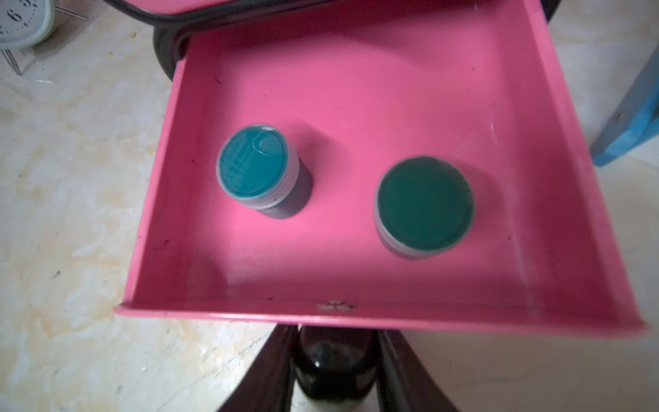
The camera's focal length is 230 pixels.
Prompt: Could you estimate how far point column 248, row 81 is from the camera? Measure in millimetres. No need to be exact. Answer in JSON.
Response: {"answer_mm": 150}

Prompt: So which is further, point column 79, row 119 or point column 192, row 272? Answer in JSON.
Response: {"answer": "point column 79, row 119"}

Prompt: How much more remote from the camera is point column 183, row 236 than point column 140, row 266? Measure in millimetres. No need to be exact. Answer in JSON.
Response: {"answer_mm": 20}

Prompt: How long would a straight line from point column 192, row 272 to point column 248, row 81 be? Measure in millimetres. No need to be exact. Answer in JSON.
Response: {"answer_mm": 113}

Prompt: Need to know the nearer one: point column 586, row 380 or point column 171, row 380. Answer in JSON.
Response: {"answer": "point column 586, row 380"}

